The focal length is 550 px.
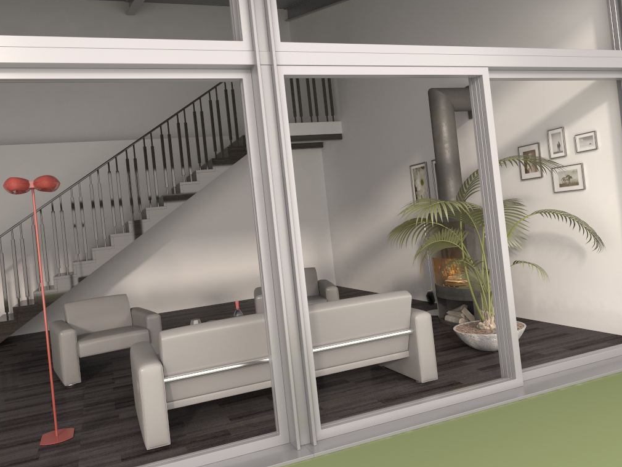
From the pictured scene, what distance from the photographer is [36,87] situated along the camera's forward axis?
966cm

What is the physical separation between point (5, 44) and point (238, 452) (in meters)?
2.46

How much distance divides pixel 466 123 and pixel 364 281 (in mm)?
3798

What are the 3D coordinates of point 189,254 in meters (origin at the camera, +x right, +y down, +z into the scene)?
(-2.14, 0.36, 9.62)

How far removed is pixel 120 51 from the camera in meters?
2.84

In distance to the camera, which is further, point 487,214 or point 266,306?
point 487,214

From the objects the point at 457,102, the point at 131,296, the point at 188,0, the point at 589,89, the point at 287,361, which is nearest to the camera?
the point at 287,361

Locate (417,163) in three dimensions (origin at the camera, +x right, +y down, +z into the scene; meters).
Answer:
(1.48, -0.97, 7.52)

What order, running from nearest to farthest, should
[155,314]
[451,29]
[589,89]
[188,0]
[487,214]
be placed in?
[487,214]
[589,89]
[155,314]
[451,29]
[188,0]

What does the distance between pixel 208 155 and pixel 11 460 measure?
22.6ft

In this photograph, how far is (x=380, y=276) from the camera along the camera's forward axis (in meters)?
8.91

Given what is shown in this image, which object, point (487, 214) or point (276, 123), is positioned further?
point (487, 214)

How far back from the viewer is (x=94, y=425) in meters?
3.97

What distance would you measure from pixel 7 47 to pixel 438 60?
8.26 ft

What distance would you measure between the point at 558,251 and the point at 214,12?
331 inches

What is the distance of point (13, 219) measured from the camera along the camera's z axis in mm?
8621

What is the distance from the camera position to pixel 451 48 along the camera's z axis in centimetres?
360

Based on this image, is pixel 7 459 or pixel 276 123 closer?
pixel 276 123

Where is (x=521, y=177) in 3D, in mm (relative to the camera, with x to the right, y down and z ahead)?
(2209, -586, 5716)

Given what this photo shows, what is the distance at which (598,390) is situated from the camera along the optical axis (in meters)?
3.60

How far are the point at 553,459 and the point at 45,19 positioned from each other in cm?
1047

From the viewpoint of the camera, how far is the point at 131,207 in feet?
27.3

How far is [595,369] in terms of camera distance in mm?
3942
